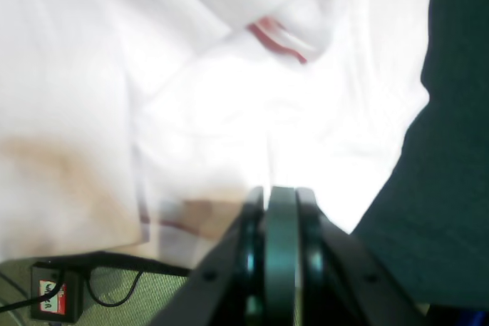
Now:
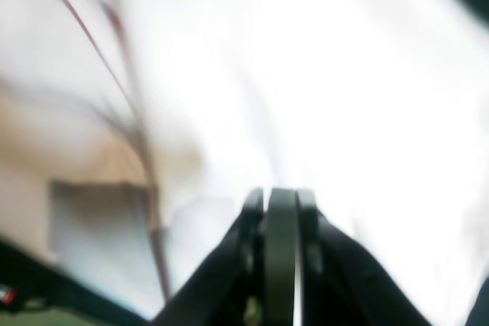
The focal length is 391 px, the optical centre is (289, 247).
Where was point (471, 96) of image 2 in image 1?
out of view
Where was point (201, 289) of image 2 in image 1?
on the gripper
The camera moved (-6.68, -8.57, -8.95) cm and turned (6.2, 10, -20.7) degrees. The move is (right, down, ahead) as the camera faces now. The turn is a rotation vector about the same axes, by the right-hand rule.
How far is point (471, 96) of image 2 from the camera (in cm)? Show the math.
Same point in image 1: out of view, so can't triangulate
Estimated depth ≈ 21.0 cm
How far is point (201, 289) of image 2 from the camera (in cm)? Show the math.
Same point in image 1: it moves with the camera, so can't triangulate
Estimated depth ≈ 8.0 cm
